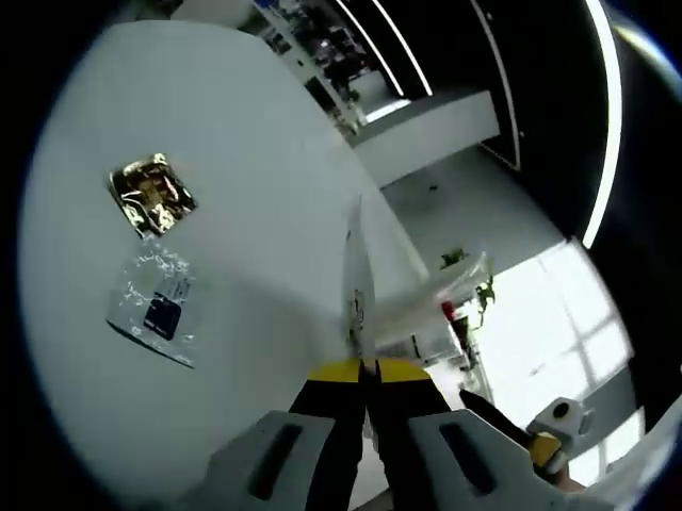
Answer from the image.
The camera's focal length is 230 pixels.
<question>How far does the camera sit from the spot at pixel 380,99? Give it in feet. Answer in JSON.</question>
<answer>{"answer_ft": 14.3}</answer>
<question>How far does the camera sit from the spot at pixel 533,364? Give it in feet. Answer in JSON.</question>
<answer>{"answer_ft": 5.1}</answer>
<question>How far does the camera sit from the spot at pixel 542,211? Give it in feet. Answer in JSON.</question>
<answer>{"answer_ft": 7.1}</answer>
